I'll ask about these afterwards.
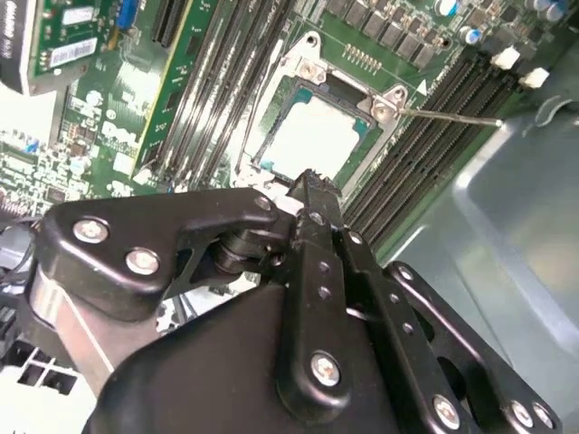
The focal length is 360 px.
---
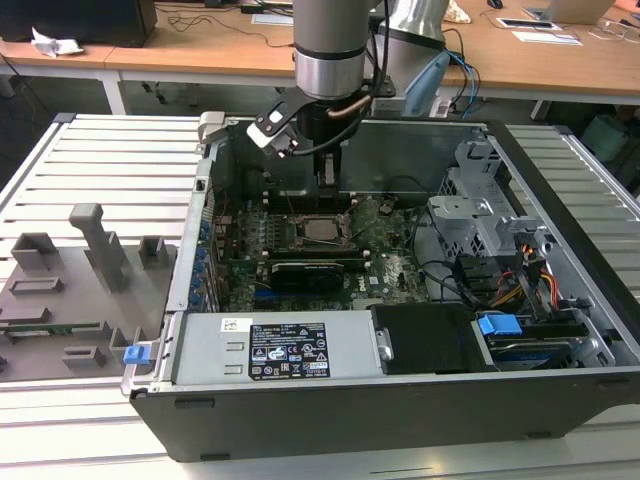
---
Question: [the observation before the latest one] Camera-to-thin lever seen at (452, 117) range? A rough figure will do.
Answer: 203 mm.

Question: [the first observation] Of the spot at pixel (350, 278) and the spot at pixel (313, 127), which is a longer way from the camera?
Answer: The spot at pixel (313, 127).

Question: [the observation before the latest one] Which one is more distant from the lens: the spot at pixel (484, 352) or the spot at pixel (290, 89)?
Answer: The spot at pixel (290, 89).

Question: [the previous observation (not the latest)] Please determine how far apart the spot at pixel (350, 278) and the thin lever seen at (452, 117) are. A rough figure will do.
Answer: 143 mm.

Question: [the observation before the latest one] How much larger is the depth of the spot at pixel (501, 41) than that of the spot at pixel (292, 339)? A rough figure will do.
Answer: 101 mm.

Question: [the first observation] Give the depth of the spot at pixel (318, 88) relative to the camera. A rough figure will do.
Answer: 192 mm.

